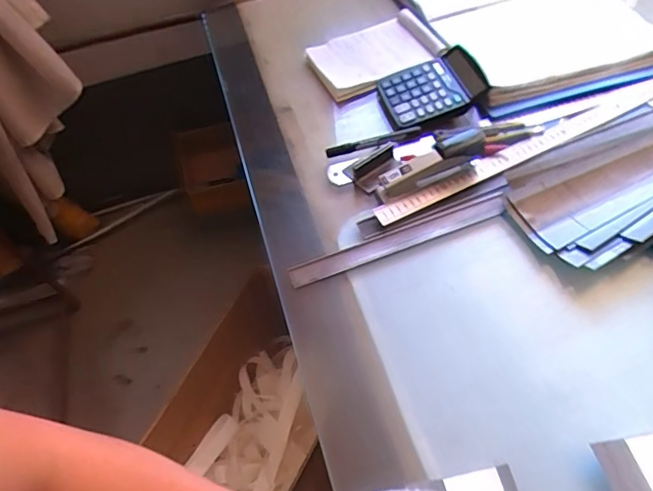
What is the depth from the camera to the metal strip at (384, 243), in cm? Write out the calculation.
Edge pixels: (290, 280), (504, 202)
Actual size parallel to the image plane ≈ 28.6 cm
Size in the image = sqrt((504 - 290)^2 + (280 - 202)^2) = 228 px
Focal length ≈ 480 px
Distance from the camera = focal length * actual size / size in the image = 480 * 28.6 / 228 = 60.2 cm
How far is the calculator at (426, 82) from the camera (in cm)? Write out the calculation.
Edge pixels: (384, 113), (482, 69)
Actual size parallel to the image plane ≈ 17.1 cm
Size in the image = sqrt((482 - 384)^2 + (113 - 69)^2) = 107 px
Distance from the camera = focal length * actual size / size in the image = 480 * 17.1 / 107 = 76.7 cm
